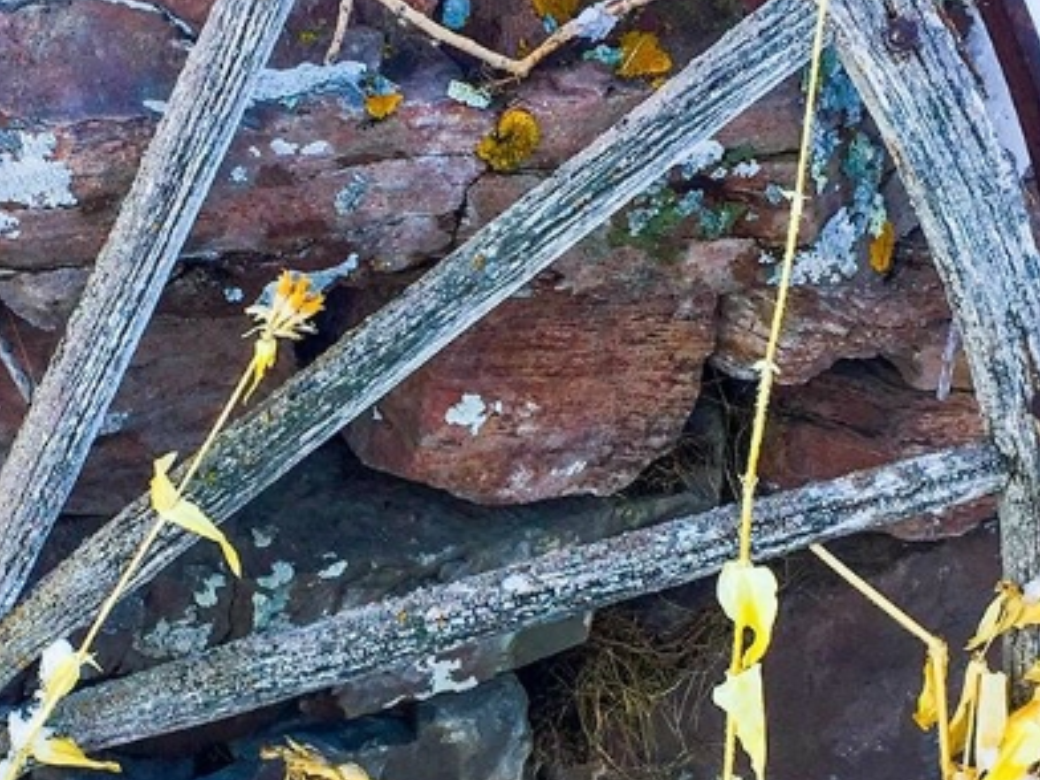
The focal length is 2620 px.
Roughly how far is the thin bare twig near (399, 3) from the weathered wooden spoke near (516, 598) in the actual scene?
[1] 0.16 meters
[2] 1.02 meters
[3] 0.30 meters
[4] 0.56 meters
3
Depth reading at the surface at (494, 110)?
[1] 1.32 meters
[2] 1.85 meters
1
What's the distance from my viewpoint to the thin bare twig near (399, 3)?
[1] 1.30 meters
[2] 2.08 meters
1
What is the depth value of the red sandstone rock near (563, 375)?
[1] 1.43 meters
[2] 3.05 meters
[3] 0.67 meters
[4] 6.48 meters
1
